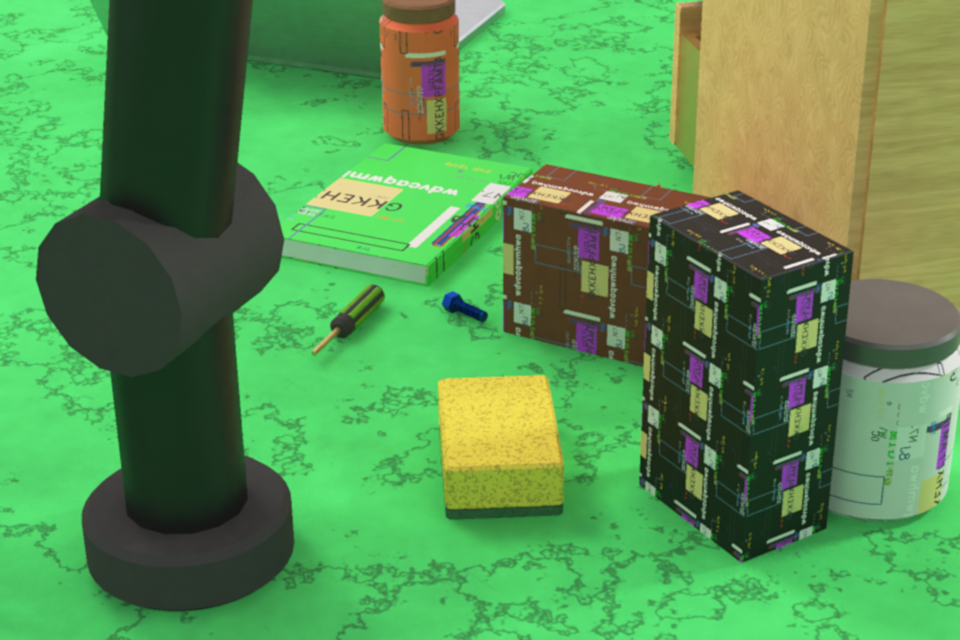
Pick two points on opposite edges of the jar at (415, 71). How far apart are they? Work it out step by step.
Actual span ≈ 6.4 cm
Edges: (381, 72), (459, 71)
Span in pixels = √((459 - 381)² + (72 - 71)²) = 78 px
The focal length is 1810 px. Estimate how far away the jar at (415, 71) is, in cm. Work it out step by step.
Distance from the camera = focal length × actual span / span in pixels = 1810 × 6.4 / 78 = 148.5 cm
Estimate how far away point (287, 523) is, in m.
0.968
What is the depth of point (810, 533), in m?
1.000
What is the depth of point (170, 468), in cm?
92.7
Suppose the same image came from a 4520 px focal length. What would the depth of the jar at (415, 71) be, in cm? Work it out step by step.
Distance from the camera = focal length × actual span / span in pixels = 4520 × 6.4 / 78 = 370.9 cm
